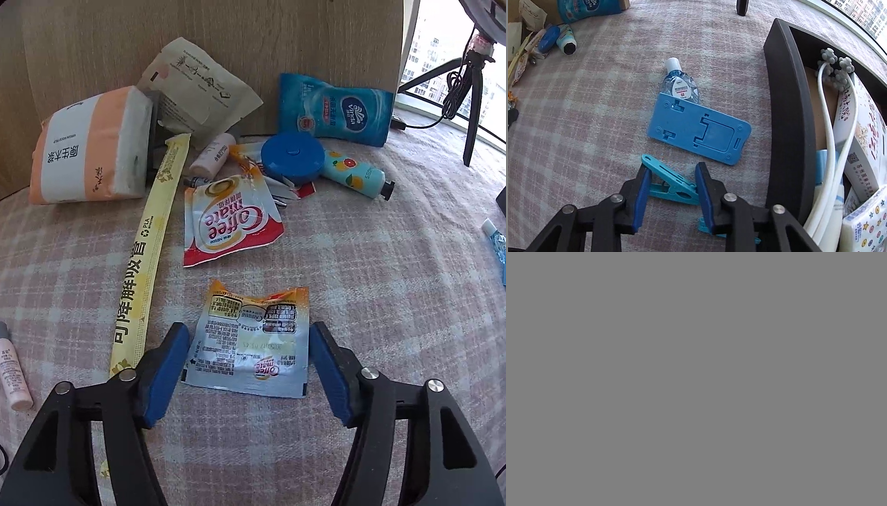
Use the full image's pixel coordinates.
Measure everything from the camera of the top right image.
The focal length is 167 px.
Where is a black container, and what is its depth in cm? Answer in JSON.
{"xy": [791, 116], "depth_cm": 10.0}
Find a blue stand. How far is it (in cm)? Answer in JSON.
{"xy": [700, 130], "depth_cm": 12.4}
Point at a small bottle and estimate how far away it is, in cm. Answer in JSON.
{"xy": [681, 84], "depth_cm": 13.4}
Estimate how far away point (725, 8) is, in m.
0.190
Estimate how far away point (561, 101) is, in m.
0.161
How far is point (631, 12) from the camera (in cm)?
20.3
